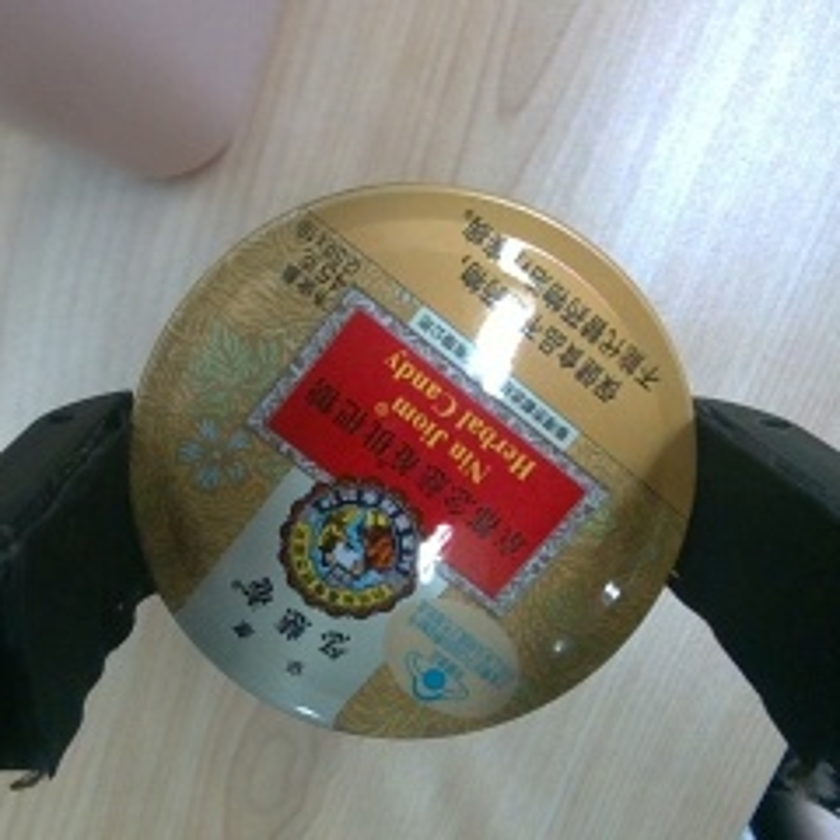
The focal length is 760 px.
- Can I get the width of the round candy tin?
- approx. 6.7 centimetres
